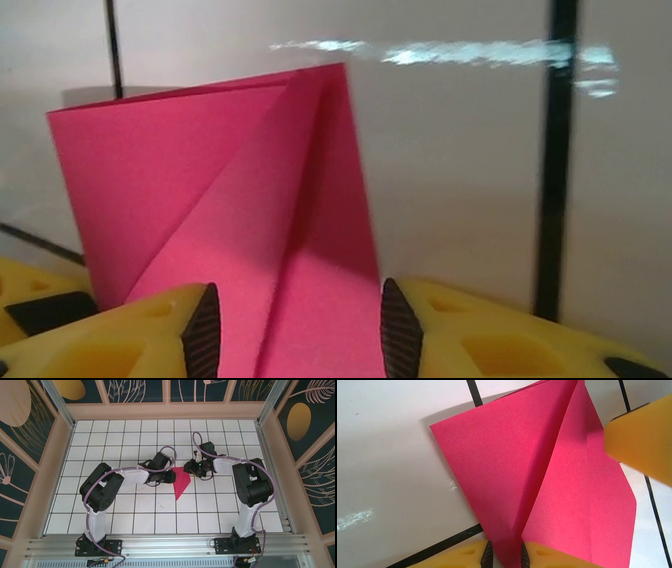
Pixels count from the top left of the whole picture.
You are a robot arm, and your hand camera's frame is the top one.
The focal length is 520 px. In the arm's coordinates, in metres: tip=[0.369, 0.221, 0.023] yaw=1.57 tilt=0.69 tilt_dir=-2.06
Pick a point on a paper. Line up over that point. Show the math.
Paper: pixel (226, 178)
Going straight down, the gripper lands at: (331, 284)
Gap right in the picture ≈ -0.025 m
Gap up in the picture ≈ 0.019 m
Picture right, in the arm's axes = (cos(yaw), sin(yaw)) = (cos(1.57), sin(1.57)) = (0.001, 1.000)
Picture up, in the arm's axes = (-sin(yaw), cos(yaw)) = (-1.000, 0.001)
Move = gap right × picture right + gap up × picture up = -0.025 × (0.001, 1.000) + 0.019 × (-1.000, 0.001) = (-0.019, -0.025) m
Target = tip + move = (0.369, 0.221) + (-0.019, -0.025) = (0.350, 0.196) m
Length of the move = √((-0.019)² + (-0.025)²) = 0.031 m
Lined up before the move (within 0.02 m)? 0.031 ≥ 0.02, so no
